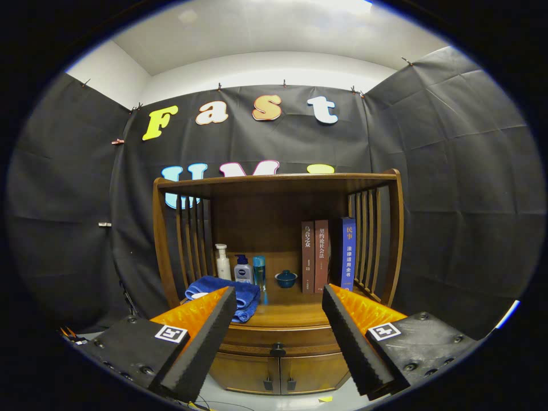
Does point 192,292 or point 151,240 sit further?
point 151,240

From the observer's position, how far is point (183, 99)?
118.1 centimetres

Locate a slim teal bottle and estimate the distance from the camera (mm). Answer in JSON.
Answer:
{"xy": [260, 273], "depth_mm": 557}

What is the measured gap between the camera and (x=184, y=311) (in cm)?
8.8

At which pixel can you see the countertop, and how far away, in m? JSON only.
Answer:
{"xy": [282, 314], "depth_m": 0.399}

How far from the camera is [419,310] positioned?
1.912ft

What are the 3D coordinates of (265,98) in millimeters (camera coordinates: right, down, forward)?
(-66, -921, 1183)

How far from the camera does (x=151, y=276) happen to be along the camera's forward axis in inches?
39.71

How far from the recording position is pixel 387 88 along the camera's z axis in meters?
0.899

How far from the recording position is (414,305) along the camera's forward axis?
0.628 m

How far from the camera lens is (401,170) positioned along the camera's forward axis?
87.7 cm

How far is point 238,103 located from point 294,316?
4.772 feet

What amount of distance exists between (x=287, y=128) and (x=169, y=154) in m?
0.816

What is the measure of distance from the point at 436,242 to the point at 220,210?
0.991m

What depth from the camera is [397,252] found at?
0.316 metres

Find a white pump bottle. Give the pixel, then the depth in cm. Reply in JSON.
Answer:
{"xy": [221, 262], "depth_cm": 56.7}

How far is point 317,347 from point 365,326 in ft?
1.400

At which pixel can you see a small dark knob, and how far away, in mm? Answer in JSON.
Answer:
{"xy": [277, 349], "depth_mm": 311}

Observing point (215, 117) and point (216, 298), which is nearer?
point (216, 298)

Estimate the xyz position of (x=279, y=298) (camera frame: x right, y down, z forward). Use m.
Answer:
(0.015, 0.318, 0.493)

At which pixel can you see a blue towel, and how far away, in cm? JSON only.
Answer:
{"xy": [244, 294], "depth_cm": 41.9}

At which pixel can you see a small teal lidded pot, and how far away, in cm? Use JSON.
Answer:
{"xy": [286, 278], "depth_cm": 56.6}
